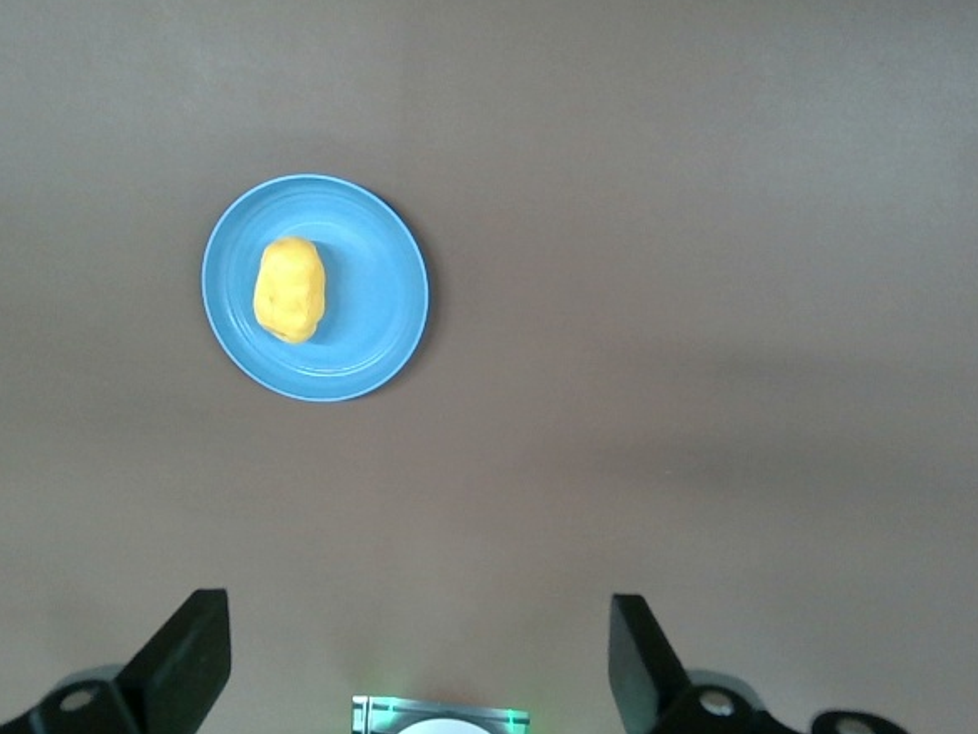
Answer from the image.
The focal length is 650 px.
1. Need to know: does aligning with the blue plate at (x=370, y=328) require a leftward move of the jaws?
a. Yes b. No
a.
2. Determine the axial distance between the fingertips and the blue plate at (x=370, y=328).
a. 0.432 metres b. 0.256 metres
a.
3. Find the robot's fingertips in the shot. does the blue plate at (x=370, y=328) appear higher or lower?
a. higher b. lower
a.
